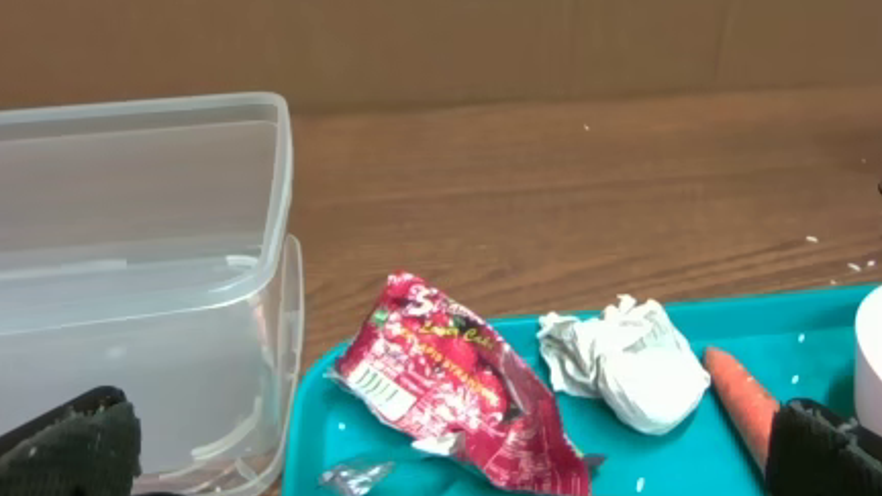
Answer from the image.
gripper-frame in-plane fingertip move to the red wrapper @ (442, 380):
1 cm left, 14 cm down
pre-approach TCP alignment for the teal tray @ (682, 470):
10 cm right, 16 cm down
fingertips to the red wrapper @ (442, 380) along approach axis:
17 cm
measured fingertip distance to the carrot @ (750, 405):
24 cm
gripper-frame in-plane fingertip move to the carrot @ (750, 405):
13 cm right, 14 cm down
